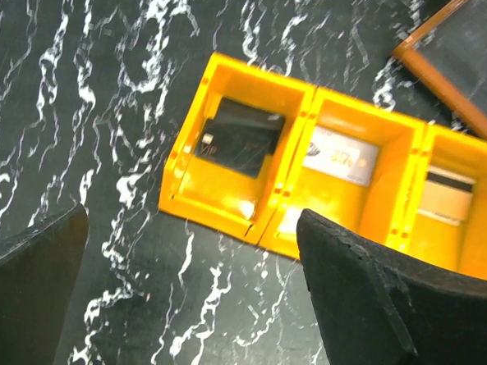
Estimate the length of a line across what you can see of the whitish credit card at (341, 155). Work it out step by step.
Physical size ≈ 5.3 cm
Edge pixels: (335, 176), (348, 137)
Apparent size = sqrt((348 - 335)^2 + (176 - 137)^2) = 41 px
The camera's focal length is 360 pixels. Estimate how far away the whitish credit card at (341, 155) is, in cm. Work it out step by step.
Depth = focal length * physical size / apparent size = 360 * 5.3 / 41 = 46.5 cm
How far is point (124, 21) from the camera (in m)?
0.492
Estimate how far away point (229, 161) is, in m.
0.442
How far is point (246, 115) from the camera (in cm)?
45.2
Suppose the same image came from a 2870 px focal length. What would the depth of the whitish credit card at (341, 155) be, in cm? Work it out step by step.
Depth = focal length * physical size / apparent size = 2870 * 5.3 / 41 = 371.0 cm
